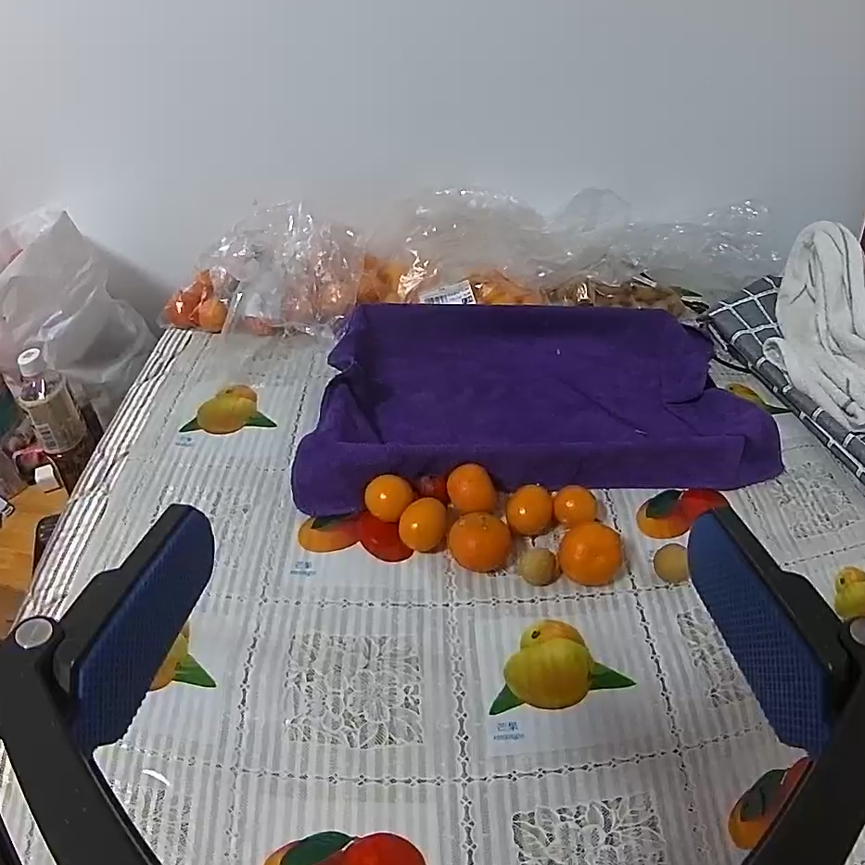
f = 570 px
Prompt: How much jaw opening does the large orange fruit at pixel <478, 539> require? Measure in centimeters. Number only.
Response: 4.1

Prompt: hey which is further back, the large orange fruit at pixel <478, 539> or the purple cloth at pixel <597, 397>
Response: purple cloth

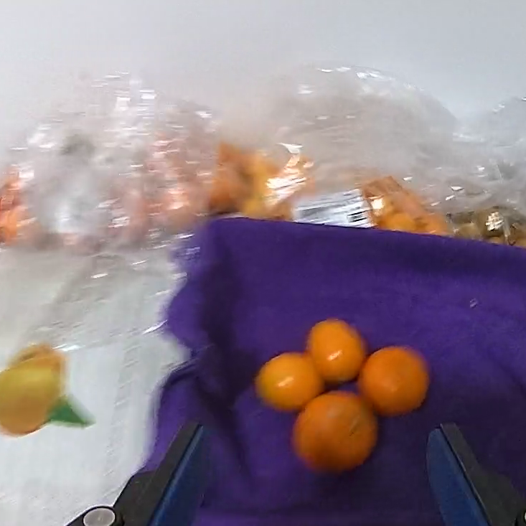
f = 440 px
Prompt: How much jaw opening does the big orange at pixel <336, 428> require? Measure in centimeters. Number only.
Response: 4.2

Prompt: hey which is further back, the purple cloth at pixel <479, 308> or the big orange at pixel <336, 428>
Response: purple cloth

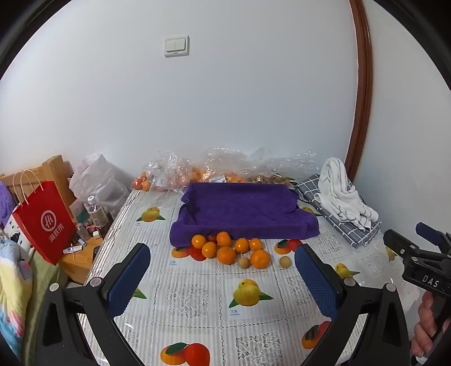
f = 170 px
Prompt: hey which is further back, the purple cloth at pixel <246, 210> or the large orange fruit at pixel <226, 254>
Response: purple cloth

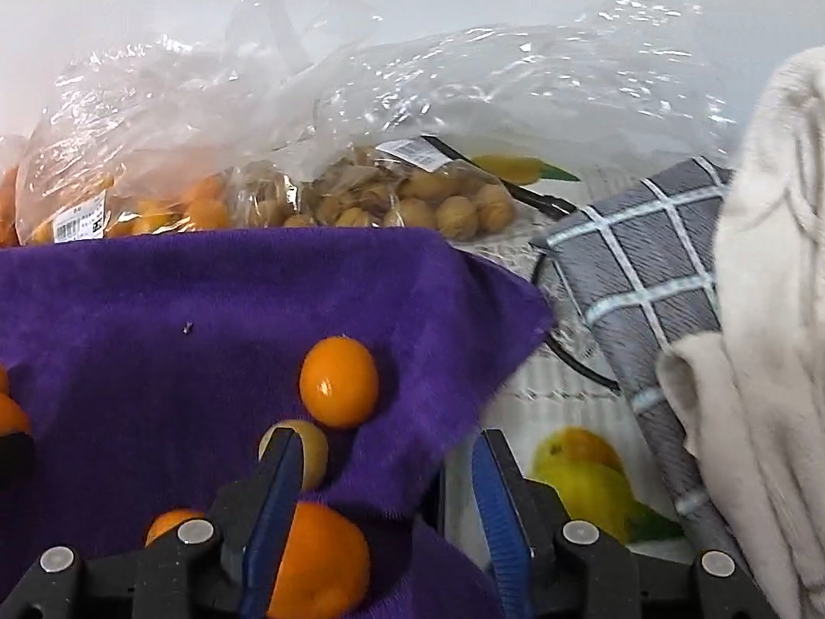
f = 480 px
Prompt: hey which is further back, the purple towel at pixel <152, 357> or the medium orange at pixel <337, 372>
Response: purple towel

